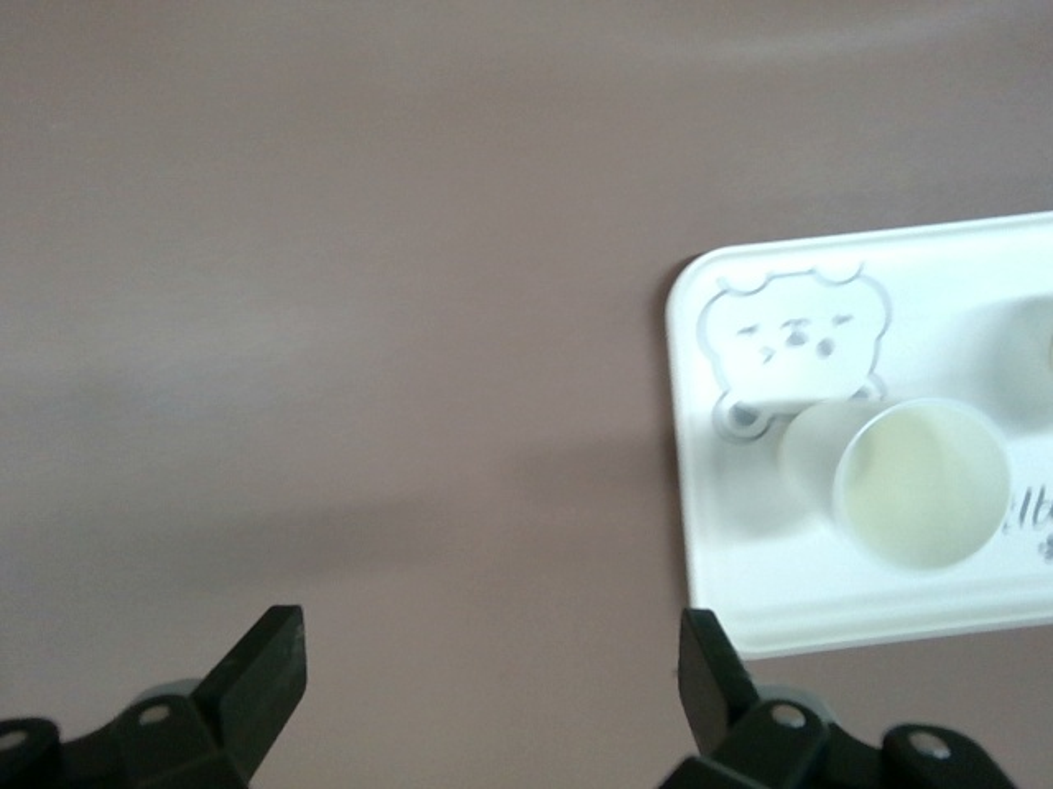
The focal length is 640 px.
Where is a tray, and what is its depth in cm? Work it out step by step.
Location: (938, 311)
Opposite edges: (856, 234), (891, 640)
Span in pixels = √((891 - 856)² + (640 - 234)²) = 408 px
Physical span ≈ 22.8 cm
Distance from the camera = focal length × physical span / span in pixels = 640 × 22.8 / 408 = 35.8 cm
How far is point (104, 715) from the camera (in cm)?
35.6
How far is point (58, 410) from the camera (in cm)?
33.8
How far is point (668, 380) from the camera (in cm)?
34.3
